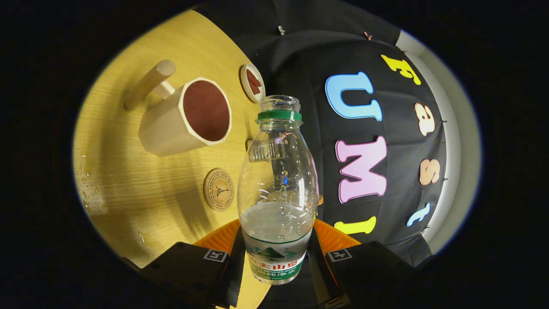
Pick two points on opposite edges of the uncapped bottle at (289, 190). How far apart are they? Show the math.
Actual span ≈ 5.8 cm
Endpoints: (238, 189), (318, 191)
Span in pixels = √((318 - 238)² + (191 - 189)²) = 80 px
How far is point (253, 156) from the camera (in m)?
0.093
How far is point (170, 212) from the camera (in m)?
0.138
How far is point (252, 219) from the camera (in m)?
0.091
